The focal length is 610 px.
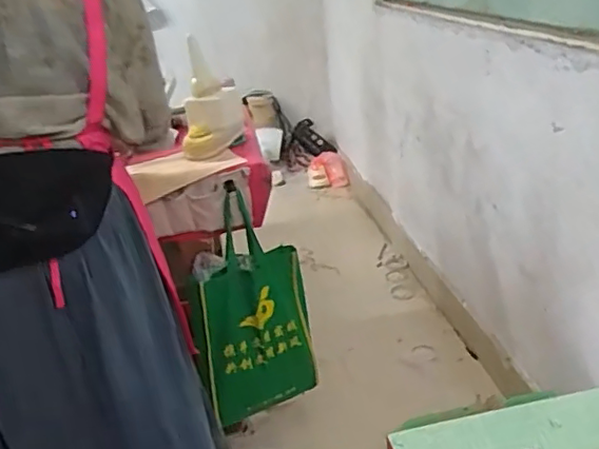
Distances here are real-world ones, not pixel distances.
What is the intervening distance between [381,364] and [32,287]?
120.0cm

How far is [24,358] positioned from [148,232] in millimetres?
293

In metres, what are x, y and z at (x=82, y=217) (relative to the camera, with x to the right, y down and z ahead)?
(-0.330, -0.010, 0.929)

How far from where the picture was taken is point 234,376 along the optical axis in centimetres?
146.4

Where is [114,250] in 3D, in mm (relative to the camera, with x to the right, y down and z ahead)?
(-295, 41, 974)

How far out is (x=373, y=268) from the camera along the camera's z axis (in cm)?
250.9

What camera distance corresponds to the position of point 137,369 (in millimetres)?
1018

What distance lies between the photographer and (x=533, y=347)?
1553 mm

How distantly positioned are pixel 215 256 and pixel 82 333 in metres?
0.49

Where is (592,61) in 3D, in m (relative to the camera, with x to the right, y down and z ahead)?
(0.538, -0.299, 1.121)

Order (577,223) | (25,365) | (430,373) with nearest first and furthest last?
(25,365) < (577,223) < (430,373)

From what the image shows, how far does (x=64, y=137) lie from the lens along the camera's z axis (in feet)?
3.04

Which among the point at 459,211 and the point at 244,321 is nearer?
the point at 244,321

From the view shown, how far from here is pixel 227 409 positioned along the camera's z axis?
1.49 m

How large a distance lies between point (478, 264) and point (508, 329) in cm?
24.4

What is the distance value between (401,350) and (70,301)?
48.38 inches

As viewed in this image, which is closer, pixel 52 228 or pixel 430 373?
pixel 52 228

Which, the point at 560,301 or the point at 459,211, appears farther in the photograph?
the point at 459,211

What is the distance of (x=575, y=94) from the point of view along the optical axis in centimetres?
123.2

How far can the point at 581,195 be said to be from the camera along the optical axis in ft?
4.21

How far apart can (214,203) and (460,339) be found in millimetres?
967

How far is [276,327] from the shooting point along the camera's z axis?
1495mm

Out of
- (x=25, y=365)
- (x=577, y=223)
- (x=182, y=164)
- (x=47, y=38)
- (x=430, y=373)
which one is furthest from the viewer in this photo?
(x=430, y=373)
